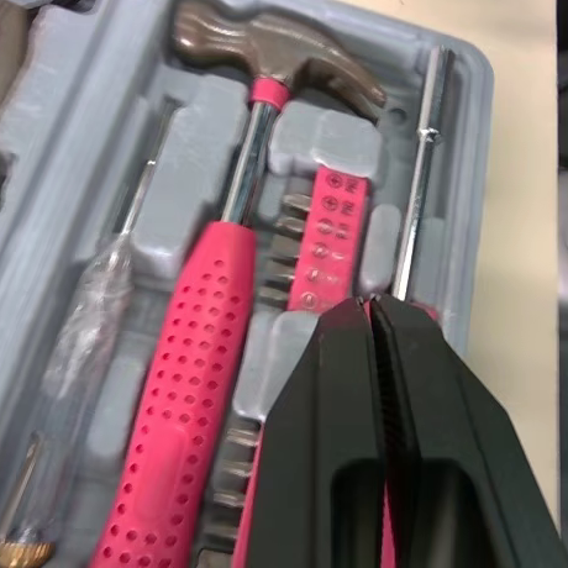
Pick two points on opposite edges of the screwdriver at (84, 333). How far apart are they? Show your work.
Actual span ~ 1.4 cm
Opposite edges: (62, 326), (114, 342)
Span in pixels = sqrt((114 - 62)**2 + (342 - 326)**2) = 54 px
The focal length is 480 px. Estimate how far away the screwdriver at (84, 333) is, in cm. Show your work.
Distance = focal length * actual span / span in pixels = 480 * 1.4 / 54 = 12.4 cm
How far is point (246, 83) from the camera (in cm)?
16.0
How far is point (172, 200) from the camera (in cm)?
14.0
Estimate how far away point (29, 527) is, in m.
0.115
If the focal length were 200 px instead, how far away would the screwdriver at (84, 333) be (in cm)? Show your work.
Distance = focal length * actual span / span in pixels = 200 * 1.4 / 54 = 5.2 cm
